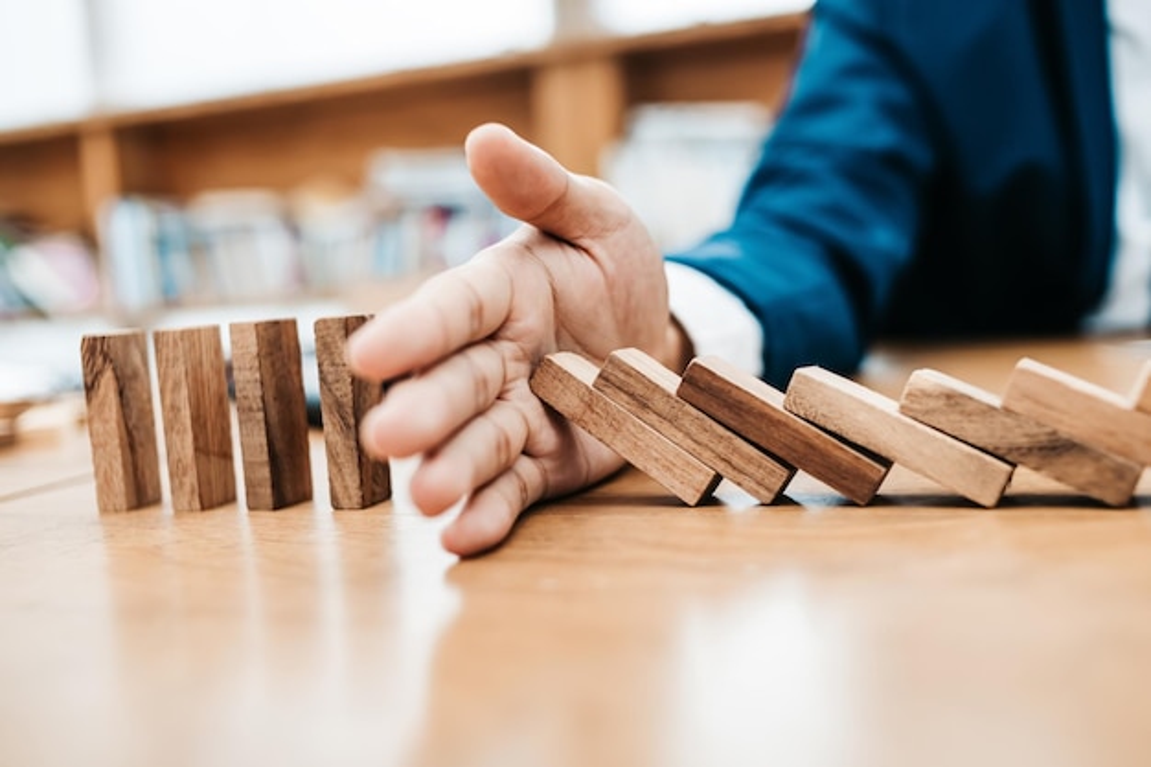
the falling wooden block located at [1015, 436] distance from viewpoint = 0.435 meters
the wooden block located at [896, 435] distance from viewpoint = 0.444 meters
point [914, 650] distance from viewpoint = 0.341 meters
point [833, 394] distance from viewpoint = 0.445 meters
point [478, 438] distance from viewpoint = 0.441 meters
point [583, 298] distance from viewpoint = 0.518 meters
